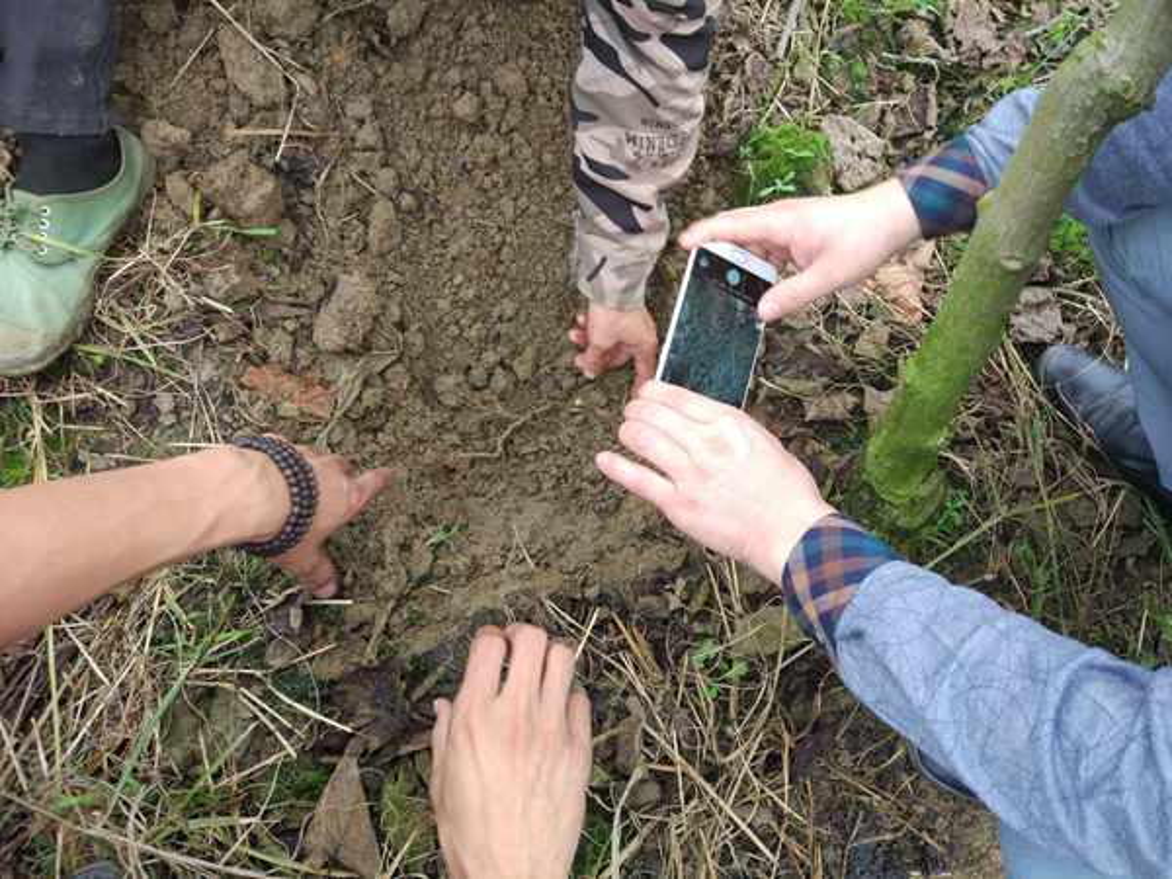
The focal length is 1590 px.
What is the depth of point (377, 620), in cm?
136.9
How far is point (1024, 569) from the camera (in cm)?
141.9
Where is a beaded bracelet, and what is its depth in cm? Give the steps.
Pixel: (295, 493)
Edge pixels: (278, 438), (288, 549)
Size in pixels = √((288 - 278)² + (549 - 438)²) = 111 px
Actual size ≈ 8.9 cm
Depth = focal length × actual size / size in pixels = 1590 × 8.9 / 111 = 127.5 cm
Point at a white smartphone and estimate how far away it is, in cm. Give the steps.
Pixel: (717, 323)
Edge pixels: (702, 393), (733, 245)
Size in pixels = √((733 - 702)² + (393 - 245)²) = 151 px
Actual size ≈ 12.0 cm
Depth = focal length × actual size / size in pixels = 1590 × 12.0 / 151 = 126.4 cm
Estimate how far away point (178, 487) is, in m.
1.207
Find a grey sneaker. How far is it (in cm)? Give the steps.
Pixel: (1102, 413)
Edge pixels: (1051, 346), (1171, 510)
Size in pixels = √((1171 - 1051)² + (510 - 346)²) = 203 px
Actual size ≈ 18.4 cm
Depth = focal length × actual size / size in pixels = 1590 × 18.4 / 203 = 144.1 cm
